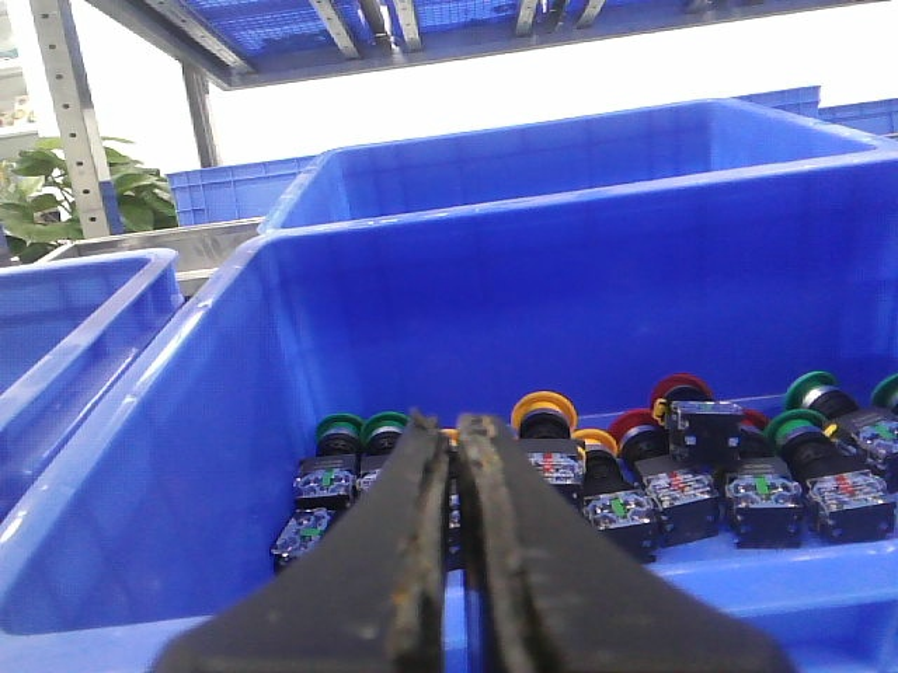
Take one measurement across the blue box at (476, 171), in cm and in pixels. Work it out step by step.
Actual span ~ 42.3 cm
Opposite edges: (282, 196), (818, 128)
Apparent span = sqrt((818 - 282)**2 + (196 - 128)**2) = 540 px
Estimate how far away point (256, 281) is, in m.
0.406
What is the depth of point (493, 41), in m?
2.027
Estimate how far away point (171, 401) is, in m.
0.280
